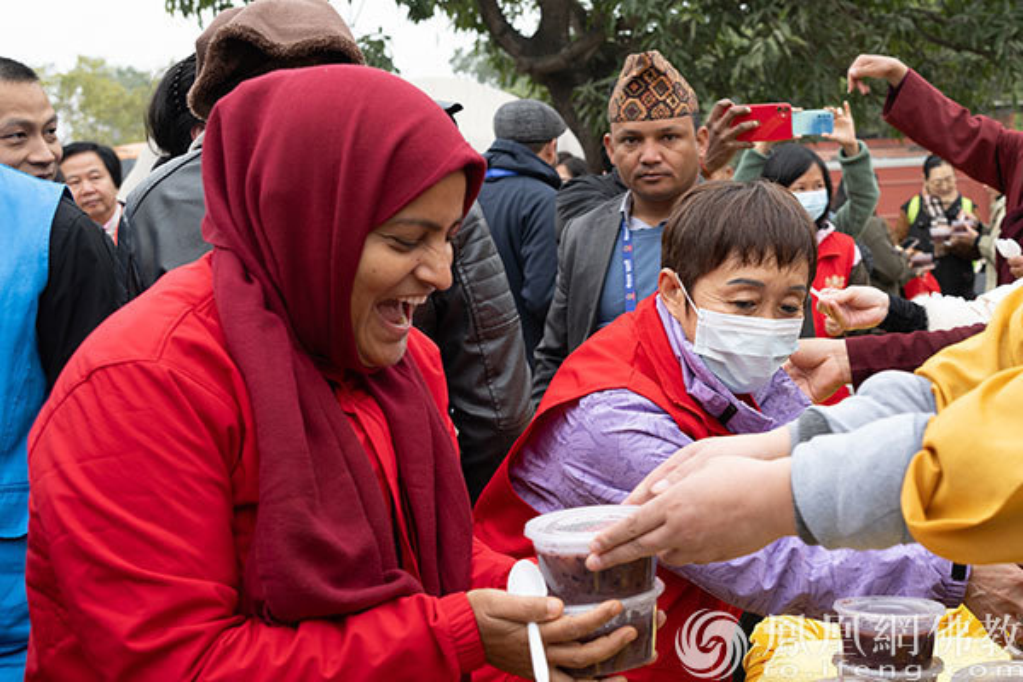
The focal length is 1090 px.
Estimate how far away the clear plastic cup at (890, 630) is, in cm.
199.2
